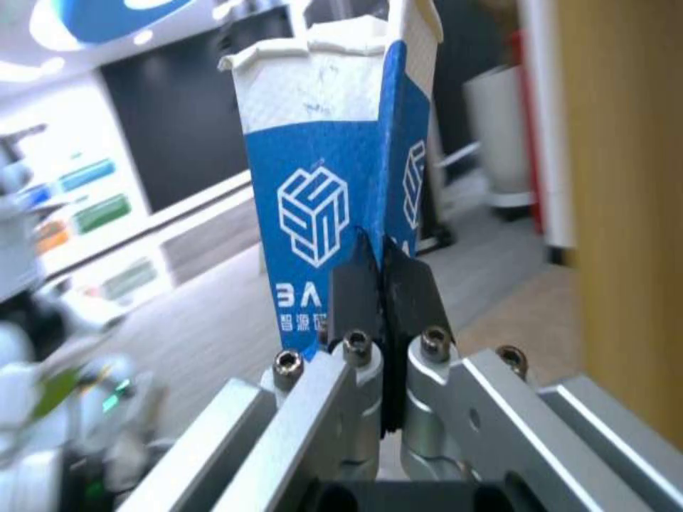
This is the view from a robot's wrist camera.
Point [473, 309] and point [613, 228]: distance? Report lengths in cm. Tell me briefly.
Best guess: 77 cm.
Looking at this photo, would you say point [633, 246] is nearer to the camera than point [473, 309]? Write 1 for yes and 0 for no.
1
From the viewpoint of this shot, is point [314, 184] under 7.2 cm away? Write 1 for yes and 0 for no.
0
